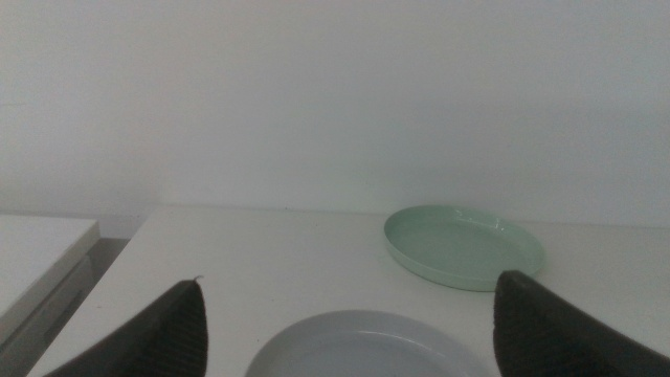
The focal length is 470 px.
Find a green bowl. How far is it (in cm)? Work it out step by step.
Pixel: (454, 244)
Edge pixels: (386, 232), (542, 264)
Size in pixels = √((542 - 386)² + (264 - 232)²) = 159 px
Actual size ≈ 18.1 cm
Depth = focal length × actual size / size in pixels = 470 × 18.1 / 159 = 53.5 cm
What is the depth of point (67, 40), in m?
0.565
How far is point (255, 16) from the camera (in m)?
0.561
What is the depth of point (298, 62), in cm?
58.2
